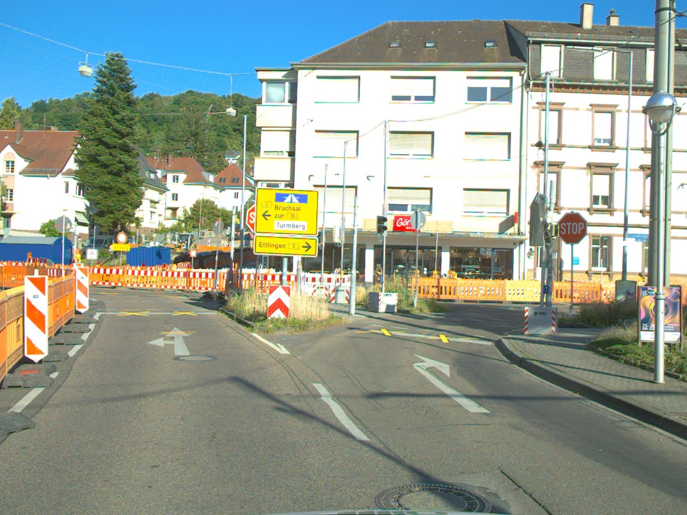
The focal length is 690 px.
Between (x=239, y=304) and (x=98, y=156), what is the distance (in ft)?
216

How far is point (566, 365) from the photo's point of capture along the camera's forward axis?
1080 centimetres

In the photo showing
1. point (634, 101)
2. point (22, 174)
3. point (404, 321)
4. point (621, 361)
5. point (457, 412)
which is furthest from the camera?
point (22, 174)

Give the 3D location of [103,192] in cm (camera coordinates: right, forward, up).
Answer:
(-2712, 7893, 707)

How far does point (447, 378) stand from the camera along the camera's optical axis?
9.94 m

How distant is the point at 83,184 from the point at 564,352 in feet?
247

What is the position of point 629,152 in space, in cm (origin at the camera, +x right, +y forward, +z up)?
(1578, 3793, 551)

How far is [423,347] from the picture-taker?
13.6 m

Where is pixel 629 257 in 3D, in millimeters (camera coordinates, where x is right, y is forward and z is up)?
(15750, 37916, -18)

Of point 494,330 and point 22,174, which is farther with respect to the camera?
point 22,174

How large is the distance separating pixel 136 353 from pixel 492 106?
98.8ft

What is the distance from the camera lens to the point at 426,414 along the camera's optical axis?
7.66 metres

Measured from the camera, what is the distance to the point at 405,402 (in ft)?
27.0

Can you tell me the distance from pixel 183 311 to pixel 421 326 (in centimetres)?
792

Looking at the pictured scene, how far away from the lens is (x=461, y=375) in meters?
10.3

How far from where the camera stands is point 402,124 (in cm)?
3873

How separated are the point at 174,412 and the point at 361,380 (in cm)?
313

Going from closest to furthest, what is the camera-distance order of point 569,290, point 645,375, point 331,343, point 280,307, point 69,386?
point 69,386
point 645,375
point 331,343
point 280,307
point 569,290

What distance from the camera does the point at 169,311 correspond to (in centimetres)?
2173

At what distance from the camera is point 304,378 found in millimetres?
9772

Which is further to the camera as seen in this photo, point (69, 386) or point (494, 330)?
point (494, 330)

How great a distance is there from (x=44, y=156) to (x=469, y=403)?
81.7 m

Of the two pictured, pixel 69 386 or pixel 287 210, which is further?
pixel 287 210
